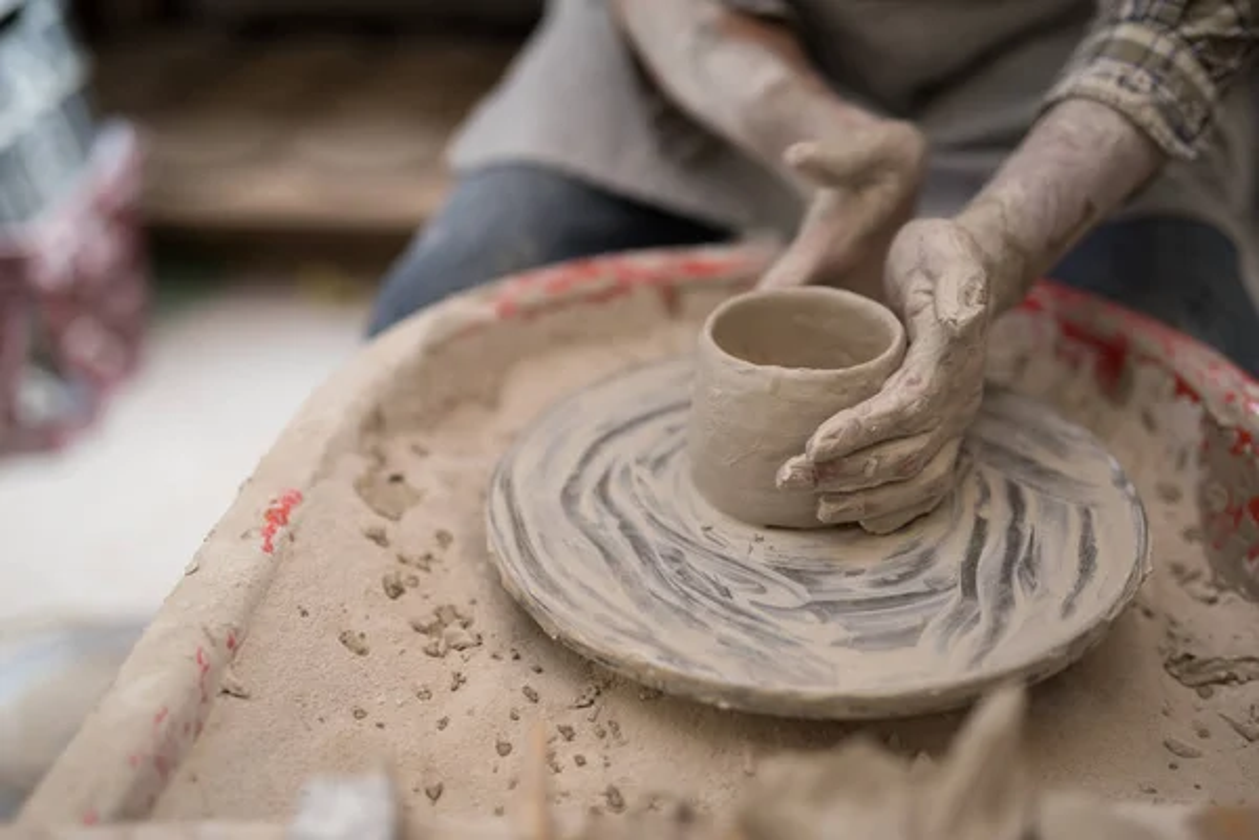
### How far does the clay cylinder located at (x=779, y=391) extend at its longest? A rough figure will do. Spell it out.
one hundred ten millimetres

